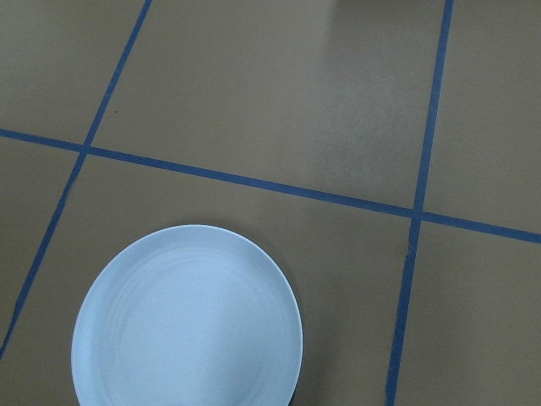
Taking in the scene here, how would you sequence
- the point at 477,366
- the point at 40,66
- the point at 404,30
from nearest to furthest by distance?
the point at 477,366 < the point at 404,30 < the point at 40,66

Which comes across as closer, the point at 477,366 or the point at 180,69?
the point at 477,366

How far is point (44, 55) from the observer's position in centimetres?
54.3

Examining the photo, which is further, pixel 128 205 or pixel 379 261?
pixel 128 205

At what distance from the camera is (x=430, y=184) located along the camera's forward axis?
16.86 inches

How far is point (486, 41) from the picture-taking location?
0.475 meters

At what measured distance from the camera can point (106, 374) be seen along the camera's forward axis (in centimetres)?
39.6

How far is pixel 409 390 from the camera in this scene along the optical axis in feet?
1.217

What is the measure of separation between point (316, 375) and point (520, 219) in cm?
26.5

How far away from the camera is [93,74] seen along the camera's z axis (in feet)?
1.717

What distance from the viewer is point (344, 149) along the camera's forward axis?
451 millimetres

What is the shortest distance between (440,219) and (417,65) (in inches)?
7.62

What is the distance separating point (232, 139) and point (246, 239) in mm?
132

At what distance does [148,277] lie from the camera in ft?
1.379

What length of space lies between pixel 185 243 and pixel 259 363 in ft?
0.477

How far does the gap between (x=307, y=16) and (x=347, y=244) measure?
1.005ft

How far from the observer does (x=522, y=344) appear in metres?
0.372

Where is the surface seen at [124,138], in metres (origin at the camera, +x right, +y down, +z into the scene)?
(-0.183, -0.079, 0.488)

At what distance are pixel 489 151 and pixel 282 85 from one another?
25.0 cm

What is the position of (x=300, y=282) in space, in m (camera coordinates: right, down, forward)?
(0.031, 0.085, 0.413)

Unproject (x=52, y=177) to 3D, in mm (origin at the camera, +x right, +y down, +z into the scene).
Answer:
(-270, -30, 482)

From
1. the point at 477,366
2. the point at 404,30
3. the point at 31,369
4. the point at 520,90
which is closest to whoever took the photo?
the point at 477,366

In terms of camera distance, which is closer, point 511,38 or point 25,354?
point 25,354
